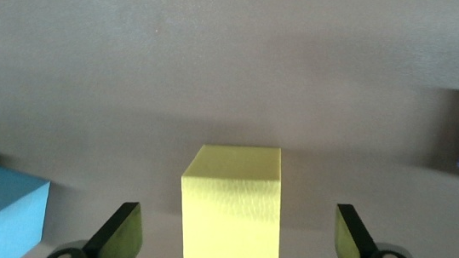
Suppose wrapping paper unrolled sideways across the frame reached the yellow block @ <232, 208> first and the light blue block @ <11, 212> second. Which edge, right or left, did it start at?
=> right
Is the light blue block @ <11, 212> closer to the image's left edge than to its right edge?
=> yes
